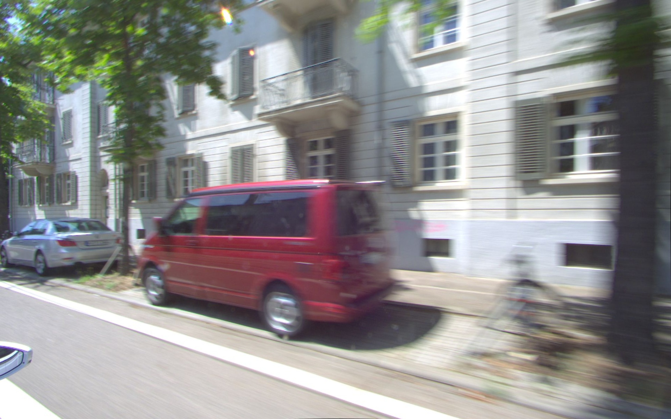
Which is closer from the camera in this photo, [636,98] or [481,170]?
[636,98]

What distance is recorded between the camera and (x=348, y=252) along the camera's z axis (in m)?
4.14

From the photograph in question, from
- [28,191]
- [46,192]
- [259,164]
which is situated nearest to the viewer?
[259,164]

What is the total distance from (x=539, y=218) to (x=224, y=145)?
1045 cm

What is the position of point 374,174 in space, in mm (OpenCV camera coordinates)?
(1076, -1105, 9537)

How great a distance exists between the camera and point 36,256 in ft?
29.8

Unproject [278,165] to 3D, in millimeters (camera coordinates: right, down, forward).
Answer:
(-1902, -1606, 11384)

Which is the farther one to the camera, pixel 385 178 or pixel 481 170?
pixel 385 178

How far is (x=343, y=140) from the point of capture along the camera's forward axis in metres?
9.93

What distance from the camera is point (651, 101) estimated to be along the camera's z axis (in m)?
3.15

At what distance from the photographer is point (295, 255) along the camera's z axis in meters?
4.20

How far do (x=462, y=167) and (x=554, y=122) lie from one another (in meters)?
2.04

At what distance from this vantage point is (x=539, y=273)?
23.6ft

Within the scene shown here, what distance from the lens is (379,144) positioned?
927 cm

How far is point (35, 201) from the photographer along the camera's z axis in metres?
22.0

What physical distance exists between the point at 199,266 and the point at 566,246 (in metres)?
7.12

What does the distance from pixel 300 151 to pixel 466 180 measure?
5143 mm

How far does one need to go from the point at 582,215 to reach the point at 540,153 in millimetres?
1441

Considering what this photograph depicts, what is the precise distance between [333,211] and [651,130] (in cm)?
313

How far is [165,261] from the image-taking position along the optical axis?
5680 mm

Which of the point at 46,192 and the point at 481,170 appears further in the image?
the point at 46,192

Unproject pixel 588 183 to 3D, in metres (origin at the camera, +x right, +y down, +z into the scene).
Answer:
(4.96, -0.60, 6.74)

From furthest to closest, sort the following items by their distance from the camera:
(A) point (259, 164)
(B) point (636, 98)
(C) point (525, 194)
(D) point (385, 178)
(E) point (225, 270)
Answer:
1. (A) point (259, 164)
2. (D) point (385, 178)
3. (C) point (525, 194)
4. (E) point (225, 270)
5. (B) point (636, 98)
